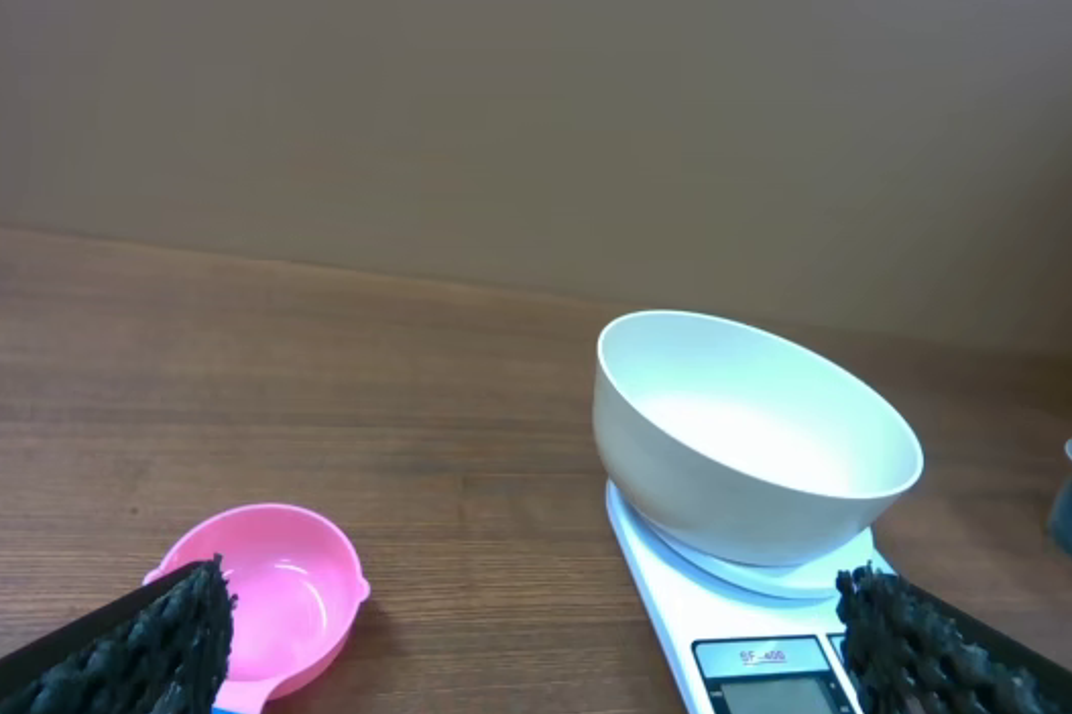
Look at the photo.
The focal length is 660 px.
Taking the bowl near 761,454 as the starting point, is the scale near 743,617 up or down in the frame? -> down
Is the bowl near 761,454 less than 6 centimetres in width? -> no
Should the scale near 743,617 go left or right if it is to be horizontally centred in this photo? -> left
